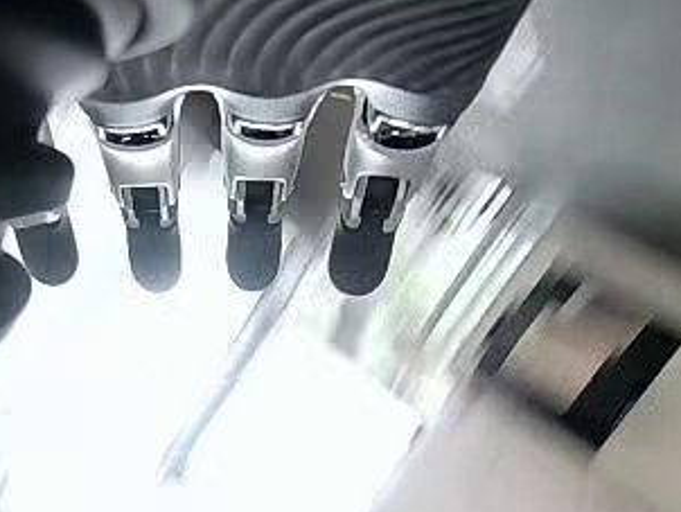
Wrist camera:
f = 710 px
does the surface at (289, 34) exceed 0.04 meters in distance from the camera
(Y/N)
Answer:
Y
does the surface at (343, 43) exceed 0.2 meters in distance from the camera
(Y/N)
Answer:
N
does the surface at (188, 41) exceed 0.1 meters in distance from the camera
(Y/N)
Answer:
N
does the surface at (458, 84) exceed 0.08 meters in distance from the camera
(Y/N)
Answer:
Y
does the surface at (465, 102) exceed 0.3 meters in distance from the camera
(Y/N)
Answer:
N
